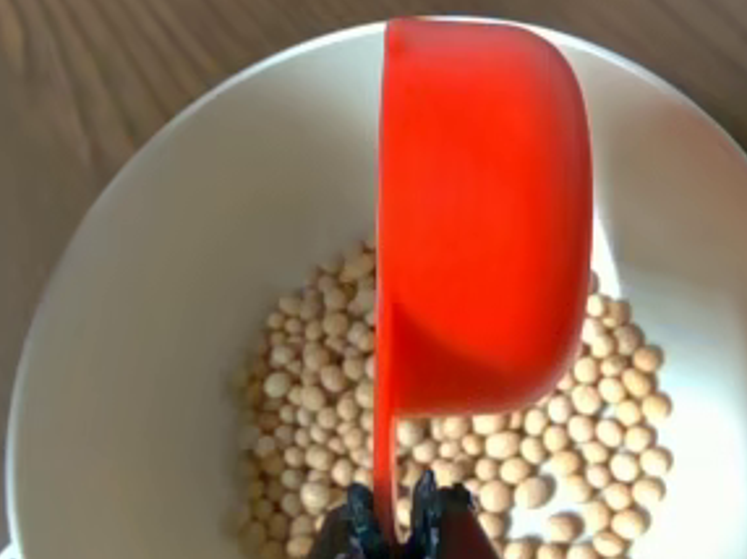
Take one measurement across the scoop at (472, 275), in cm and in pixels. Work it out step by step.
Real size ~ 2.6 cm
Edge pixels: (378, 273), (585, 278)
Size in pixels = sqrt((585 - 378)**2 + (278 - 273)**2) = 207 px
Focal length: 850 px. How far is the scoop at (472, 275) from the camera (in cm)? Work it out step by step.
Distance from the camera = focal length * real size / size in pixels = 850 * 2.6 / 207 = 10.7 cm
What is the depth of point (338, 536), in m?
0.091
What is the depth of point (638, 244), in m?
0.199
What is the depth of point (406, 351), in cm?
10.0
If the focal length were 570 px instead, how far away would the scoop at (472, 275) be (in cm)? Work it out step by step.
Distance from the camera = focal length * real size / size in pixels = 570 * 2.6 / 207 = 7.2 cm
